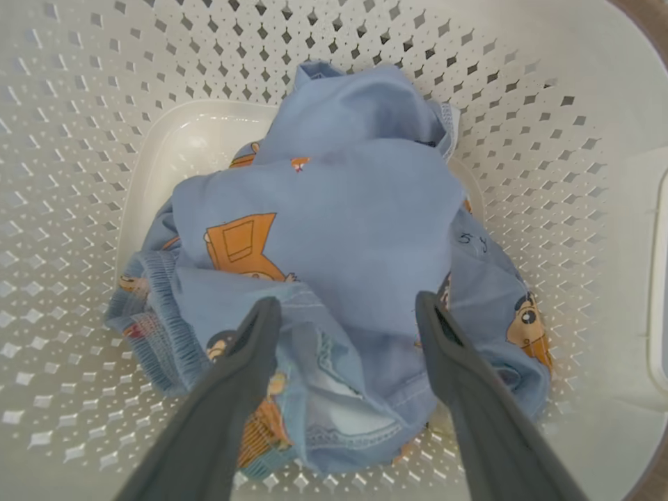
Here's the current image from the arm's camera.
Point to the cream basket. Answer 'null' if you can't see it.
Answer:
(53,209)
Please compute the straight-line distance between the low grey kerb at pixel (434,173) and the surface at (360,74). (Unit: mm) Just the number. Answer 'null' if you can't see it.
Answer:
null
